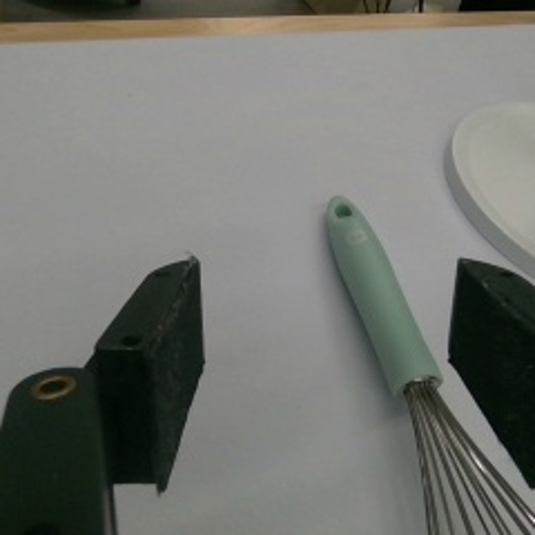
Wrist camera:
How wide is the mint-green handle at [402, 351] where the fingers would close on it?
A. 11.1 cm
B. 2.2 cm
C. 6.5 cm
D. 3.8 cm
B
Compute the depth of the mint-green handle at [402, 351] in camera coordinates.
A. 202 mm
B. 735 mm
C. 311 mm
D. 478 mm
A
